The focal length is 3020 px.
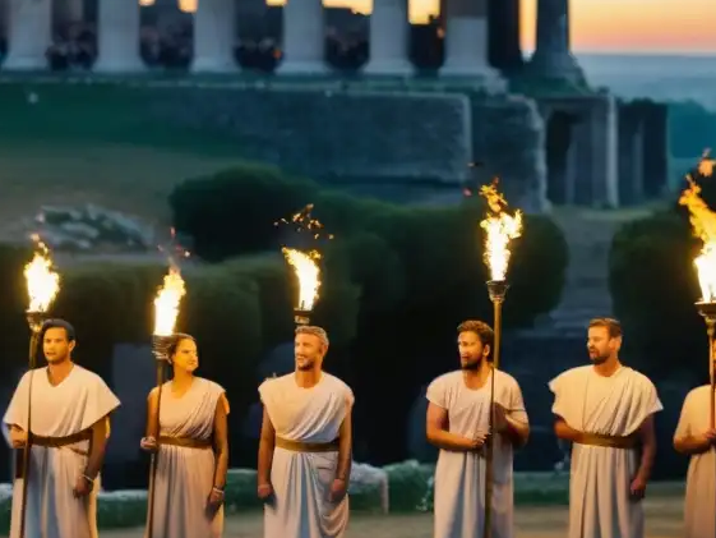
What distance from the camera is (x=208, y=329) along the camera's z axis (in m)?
52.4

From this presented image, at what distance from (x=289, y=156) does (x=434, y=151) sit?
12.6ft

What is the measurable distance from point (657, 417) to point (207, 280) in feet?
31.5

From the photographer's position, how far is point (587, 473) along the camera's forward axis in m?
24.4

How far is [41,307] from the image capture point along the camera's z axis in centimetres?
2491

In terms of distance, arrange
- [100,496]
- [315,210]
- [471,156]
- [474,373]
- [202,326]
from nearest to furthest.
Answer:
[474,373] → [100,496] → [202,326] → [315,210] → [471,156]

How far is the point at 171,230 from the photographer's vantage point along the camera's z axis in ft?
215

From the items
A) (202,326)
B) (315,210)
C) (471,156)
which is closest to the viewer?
(202,326)

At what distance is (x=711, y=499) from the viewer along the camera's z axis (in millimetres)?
24292

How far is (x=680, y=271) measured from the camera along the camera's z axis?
57314 mm

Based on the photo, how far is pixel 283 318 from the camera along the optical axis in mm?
55407

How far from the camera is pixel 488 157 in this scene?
260ft

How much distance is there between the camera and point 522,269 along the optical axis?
199 feet

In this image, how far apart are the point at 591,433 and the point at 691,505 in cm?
98

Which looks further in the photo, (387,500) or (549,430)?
(549,430)

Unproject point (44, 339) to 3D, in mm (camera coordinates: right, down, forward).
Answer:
(-2589, 580, 24855)

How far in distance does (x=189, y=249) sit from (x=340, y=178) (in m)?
15.2

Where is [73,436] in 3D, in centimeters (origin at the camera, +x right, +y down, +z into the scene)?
(-235, 138, 2486)

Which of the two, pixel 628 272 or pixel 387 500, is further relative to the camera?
pixel 628 272

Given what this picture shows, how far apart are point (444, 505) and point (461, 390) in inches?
37.1

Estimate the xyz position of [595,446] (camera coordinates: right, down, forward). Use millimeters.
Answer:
(1910, 1428, 24428)

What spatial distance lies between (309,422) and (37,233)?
129ft

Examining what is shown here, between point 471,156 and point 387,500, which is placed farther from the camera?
point 471,156
